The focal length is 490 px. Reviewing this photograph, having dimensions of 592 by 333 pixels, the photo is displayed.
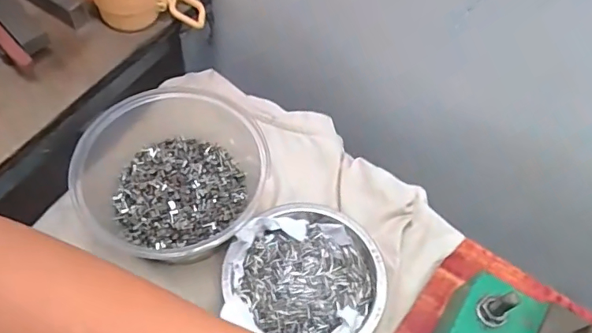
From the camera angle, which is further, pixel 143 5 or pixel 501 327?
pixel 143 5

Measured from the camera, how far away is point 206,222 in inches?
15.21

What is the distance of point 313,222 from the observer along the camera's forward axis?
1.382 ft

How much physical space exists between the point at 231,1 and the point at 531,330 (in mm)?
412

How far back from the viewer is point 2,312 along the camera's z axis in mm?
189

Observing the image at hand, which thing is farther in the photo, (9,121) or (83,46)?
(83,46)

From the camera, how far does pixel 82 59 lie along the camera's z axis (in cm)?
45.6

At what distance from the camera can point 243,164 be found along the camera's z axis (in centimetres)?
42.1

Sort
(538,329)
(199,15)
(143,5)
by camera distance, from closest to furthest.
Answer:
1. (538,329)
2. (143,5)
3. (199,15)

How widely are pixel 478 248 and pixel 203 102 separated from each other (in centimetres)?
26.9

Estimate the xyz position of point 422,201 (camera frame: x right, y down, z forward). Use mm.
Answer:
(111, 31, 437)

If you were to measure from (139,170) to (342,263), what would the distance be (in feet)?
0.605

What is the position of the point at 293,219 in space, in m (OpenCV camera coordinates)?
(-0.002, 0.045, 0.417)

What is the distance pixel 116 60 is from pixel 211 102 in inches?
4.91

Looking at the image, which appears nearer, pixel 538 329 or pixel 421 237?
pixel 538 329

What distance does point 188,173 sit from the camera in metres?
0.394

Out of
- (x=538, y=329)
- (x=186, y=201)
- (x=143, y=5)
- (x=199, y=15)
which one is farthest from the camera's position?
(x=199, y=15)

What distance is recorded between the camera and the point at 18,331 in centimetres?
19.1

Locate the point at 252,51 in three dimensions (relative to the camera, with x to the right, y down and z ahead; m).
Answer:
(-0.054, -0.142, 0.605)

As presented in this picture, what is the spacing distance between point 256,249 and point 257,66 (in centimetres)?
31.3

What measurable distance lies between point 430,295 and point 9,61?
420 millimetres

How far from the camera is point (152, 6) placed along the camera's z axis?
1.521 feet

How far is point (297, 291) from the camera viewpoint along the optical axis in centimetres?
39.2
